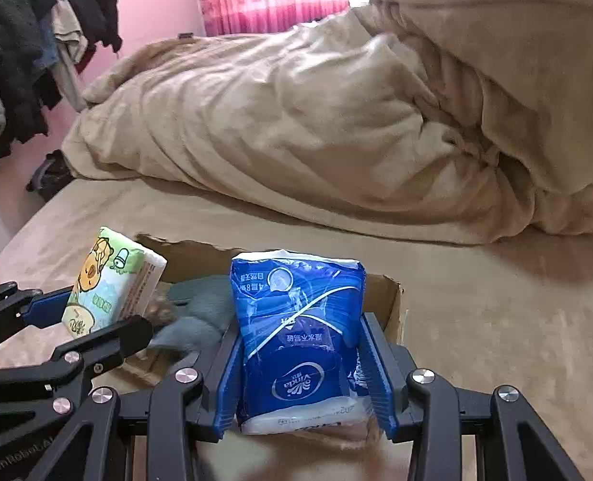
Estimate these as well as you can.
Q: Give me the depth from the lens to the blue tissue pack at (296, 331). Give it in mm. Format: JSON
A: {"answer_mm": 105}
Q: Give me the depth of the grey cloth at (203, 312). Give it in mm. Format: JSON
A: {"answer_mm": 231}
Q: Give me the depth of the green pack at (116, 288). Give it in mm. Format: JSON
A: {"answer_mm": 123}
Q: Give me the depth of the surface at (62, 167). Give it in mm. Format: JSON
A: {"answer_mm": 1127}
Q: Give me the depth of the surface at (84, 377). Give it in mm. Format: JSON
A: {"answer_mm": 83}
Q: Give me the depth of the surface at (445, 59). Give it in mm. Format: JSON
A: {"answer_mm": 270}
